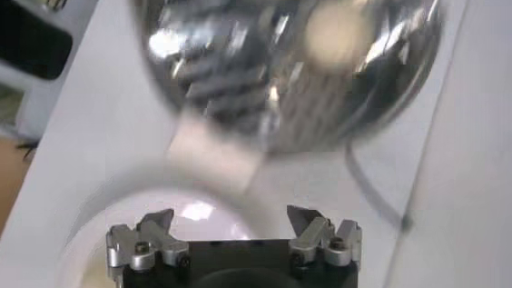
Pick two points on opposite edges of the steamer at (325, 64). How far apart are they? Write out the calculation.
True size ~ 26.9 cm
Opposite edges: (148, 64), (432, 64)
Apparent size = 432 - 148 = 284 px
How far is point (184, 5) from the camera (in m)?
0.317
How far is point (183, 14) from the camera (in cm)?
31.7
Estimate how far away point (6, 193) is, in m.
1.163
